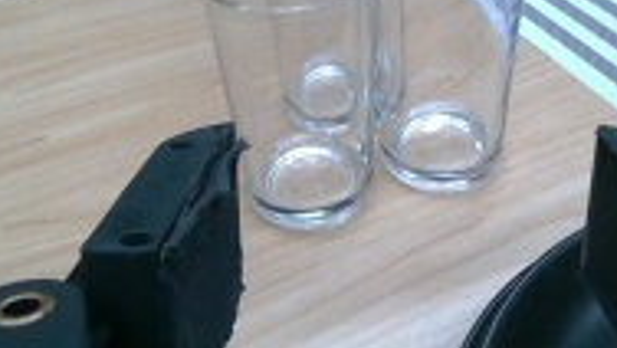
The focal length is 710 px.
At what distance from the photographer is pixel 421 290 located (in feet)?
0.921

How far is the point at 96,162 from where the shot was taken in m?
0.355

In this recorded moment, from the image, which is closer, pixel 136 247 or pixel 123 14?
pixel 136 247

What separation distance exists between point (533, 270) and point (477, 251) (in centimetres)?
5.7

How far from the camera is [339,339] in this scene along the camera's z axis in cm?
26.9

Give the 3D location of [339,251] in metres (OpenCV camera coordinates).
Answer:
(0.013, 0.032, 0.299)

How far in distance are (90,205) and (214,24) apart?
12.3 centimetres

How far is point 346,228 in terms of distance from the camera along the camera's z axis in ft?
1.011

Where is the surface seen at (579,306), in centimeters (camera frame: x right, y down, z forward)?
(9.2, 4.5, 24.0)

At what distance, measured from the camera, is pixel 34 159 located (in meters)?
0.360

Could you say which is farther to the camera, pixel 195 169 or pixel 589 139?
pixel 589 139

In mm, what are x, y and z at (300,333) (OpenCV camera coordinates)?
(-3, 60, 272)

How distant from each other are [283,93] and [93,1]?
0.872ft

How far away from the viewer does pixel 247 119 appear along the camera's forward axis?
0.909 feet

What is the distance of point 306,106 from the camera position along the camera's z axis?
0.264m

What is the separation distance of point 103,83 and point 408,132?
19.0 cm

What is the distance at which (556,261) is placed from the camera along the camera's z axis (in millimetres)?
239

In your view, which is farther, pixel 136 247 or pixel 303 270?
pixel 303 270

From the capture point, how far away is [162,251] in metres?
0.074

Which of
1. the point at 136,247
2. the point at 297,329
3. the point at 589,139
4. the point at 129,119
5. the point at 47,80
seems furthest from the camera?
the point at 47,80

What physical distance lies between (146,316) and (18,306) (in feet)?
0.040

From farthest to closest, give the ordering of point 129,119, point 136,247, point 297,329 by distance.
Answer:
point 129,119, point 297,329, point 136,247

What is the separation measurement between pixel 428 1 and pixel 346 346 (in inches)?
5.11
